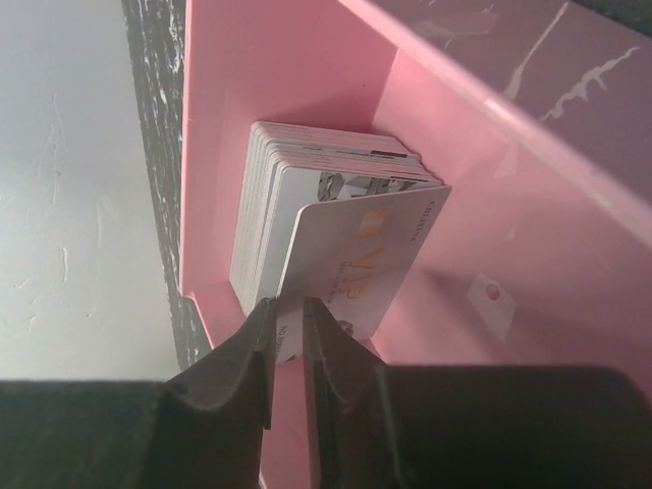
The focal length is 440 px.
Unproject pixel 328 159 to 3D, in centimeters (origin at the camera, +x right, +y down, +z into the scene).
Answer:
(0.0, -2.7, 14.4)

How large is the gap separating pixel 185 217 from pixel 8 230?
23.93 inches

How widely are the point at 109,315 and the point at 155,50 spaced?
0.45 metres

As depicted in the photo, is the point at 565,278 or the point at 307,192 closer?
the point at 565,278

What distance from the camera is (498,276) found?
138 mm

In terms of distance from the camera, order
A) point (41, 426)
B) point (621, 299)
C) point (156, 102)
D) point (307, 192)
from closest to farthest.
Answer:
point (41, 426)
point (621, 299)
point (307, 192)
point (156, 102)

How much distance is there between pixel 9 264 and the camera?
621 millimetres

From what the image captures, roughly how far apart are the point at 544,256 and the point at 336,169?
0.210 ft

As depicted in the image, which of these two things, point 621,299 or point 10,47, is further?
point 10,47

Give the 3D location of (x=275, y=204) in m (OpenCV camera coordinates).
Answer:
(-0.017, -0.013, 0.142)

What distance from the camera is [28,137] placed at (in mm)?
597

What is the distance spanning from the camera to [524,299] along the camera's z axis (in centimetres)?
13.3

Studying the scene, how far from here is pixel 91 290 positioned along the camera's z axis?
69.0cm

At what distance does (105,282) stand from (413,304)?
2.157ft

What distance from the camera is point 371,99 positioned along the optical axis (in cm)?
16.7

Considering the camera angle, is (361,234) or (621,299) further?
(361,234)

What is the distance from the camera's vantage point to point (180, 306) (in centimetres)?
62.1

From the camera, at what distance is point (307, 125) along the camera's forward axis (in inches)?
6.32

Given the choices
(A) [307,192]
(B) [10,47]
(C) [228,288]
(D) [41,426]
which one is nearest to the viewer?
(D) [41,426]

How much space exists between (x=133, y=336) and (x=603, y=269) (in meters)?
0.77

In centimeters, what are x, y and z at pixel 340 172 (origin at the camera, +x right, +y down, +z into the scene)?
(0.4, -2.3, 14.0)

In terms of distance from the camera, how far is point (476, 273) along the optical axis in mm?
146

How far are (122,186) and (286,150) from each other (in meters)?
0.62
